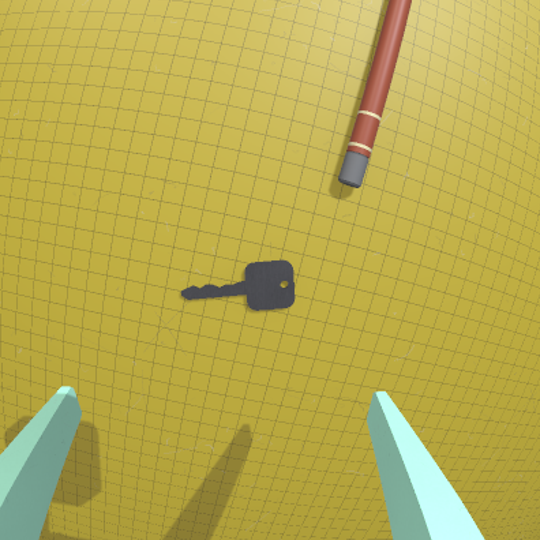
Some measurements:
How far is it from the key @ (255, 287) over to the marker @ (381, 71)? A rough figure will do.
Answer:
12 cm
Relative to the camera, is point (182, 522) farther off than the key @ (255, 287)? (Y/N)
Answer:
Y
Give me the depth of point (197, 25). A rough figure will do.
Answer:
16 cm
